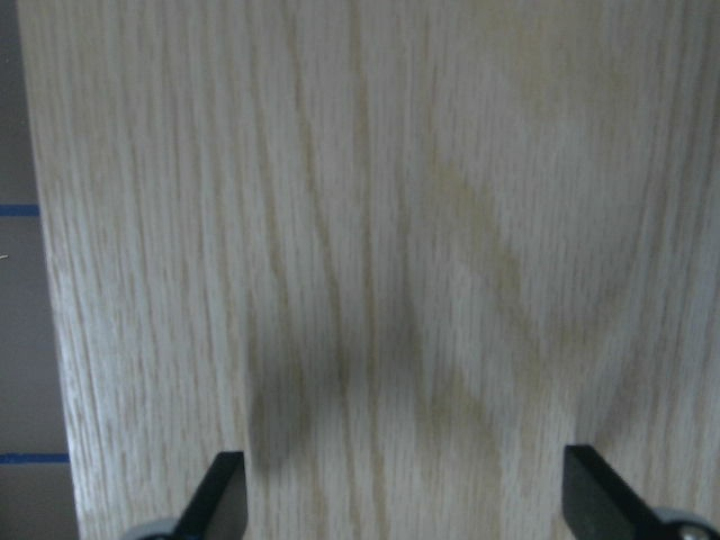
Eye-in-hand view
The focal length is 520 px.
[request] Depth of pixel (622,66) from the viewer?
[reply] ~15.1 cm
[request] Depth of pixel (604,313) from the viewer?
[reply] ~16.4 cm
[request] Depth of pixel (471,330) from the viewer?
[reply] ~16.4 cm
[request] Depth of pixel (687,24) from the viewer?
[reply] ~14.9 cm
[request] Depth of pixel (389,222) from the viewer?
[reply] ~15.8 cm
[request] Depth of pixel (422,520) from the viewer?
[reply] ~17.5 cm
